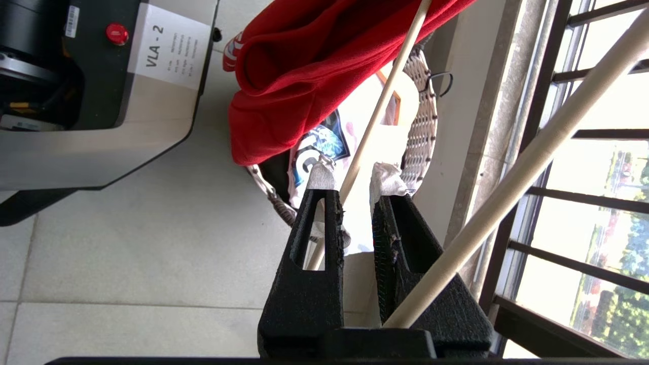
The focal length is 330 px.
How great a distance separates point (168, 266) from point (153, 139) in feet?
1.244

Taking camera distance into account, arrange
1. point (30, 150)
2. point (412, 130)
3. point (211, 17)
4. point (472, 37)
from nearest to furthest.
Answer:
point (30, 150) < point (211, 17) < point (412, 130) < point (472, 37)

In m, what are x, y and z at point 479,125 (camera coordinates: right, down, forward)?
(0.361, -0.139, 0.781)

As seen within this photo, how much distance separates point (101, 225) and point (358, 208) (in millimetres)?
551

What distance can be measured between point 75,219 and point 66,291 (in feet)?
0.507

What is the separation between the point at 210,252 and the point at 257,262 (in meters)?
0.126

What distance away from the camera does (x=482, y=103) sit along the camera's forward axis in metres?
0.786

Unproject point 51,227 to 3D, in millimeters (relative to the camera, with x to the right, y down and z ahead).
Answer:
(-550, 86, 651)

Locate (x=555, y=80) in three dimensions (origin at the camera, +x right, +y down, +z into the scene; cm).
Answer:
(51.5, -23.4, 74.0)

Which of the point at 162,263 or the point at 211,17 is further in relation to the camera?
the point at 162,263

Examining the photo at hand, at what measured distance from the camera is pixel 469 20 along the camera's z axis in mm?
895

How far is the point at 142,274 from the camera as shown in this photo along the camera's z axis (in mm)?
736

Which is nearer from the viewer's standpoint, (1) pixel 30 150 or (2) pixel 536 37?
(1) pixel 30 150

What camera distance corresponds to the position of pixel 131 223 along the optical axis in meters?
0.711

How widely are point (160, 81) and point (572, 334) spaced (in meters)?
0.855

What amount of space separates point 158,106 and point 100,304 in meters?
0.494

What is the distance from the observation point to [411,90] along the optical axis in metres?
0.577

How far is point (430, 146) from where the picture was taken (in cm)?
60.7

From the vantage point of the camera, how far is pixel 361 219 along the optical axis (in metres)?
0.530

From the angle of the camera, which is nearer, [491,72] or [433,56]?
[491,72]

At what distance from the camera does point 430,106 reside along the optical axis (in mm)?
609

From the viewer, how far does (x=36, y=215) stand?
63.9 cm

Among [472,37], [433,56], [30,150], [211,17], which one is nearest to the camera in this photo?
[30,150]
